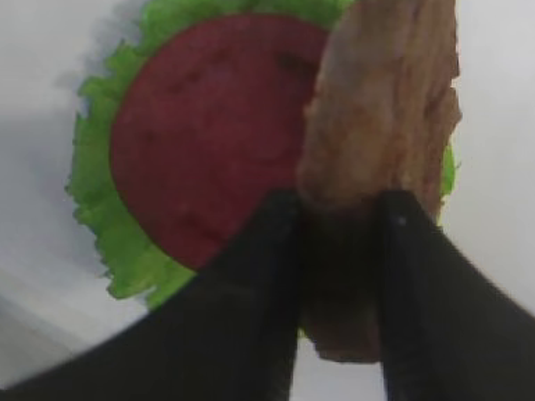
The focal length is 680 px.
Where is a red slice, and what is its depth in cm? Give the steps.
Location: (207, 129)
Endpoints: (179, 261), (234, 16)
Apparent span = √((234 − 179)² + (261 − 16)²) = 251 px
True span ≈ 7.8 cm
Depth = focal length × true span / apparent span = 680 × 7.8 / 251 = 21.1 cm
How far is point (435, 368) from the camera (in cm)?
6.4
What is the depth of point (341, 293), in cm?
12.0
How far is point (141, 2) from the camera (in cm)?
22.6
